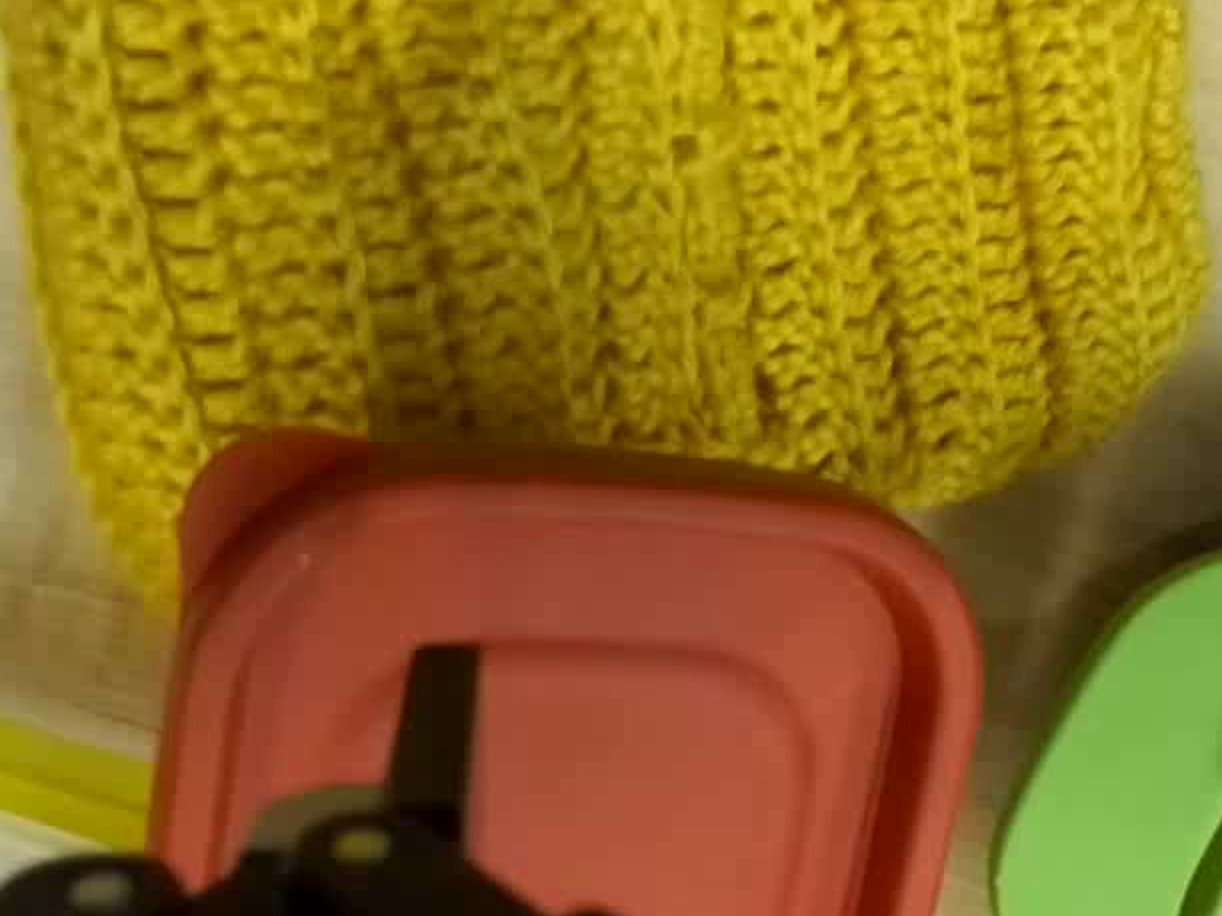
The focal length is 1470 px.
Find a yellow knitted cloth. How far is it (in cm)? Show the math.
Position in the image: (637, 141)
Edges: (30, 223), (1183, 97)
Span in pixels = √((1183 - 30)² + (223 - 97)²) = 1160 px
Actual span ≈ 19.4 cm
Depth = focal length · actual span / span in pixels = 1470 · 19.4 / 1160 = 24.6 cm
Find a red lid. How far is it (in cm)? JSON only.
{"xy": [717, 621], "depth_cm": 20.6}
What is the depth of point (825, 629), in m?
0.213
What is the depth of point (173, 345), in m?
0.213
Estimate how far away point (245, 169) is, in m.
0.207
